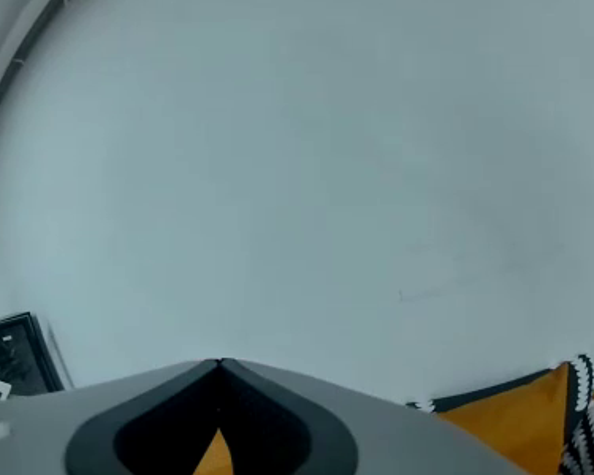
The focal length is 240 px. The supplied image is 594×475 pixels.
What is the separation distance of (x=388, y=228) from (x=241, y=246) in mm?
346

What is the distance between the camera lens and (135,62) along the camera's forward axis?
60.1 cm

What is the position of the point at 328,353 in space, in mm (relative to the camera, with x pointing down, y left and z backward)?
(288, -90, -579)

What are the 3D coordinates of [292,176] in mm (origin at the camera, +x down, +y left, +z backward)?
(-142, 8, -561)

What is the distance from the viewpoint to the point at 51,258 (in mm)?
756

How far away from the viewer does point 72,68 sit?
2.109 feet

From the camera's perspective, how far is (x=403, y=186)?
517 mm

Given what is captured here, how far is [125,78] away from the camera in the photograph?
0.61 meters

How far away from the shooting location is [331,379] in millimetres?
590

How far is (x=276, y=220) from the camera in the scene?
0.58m

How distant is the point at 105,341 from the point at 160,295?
440 millimetres

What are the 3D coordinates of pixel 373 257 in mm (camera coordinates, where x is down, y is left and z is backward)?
(42, -168, -543)

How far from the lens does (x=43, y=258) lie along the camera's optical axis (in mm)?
771

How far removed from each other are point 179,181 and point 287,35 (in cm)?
48.4

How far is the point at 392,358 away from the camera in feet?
1.82

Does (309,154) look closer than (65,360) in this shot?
Yes

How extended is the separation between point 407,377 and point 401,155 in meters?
0.52

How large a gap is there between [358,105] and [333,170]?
15.6 cm

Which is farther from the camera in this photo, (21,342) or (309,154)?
(21,342)

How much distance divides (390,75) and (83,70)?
113.0 centimetres

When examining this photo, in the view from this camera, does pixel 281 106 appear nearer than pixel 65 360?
Yes
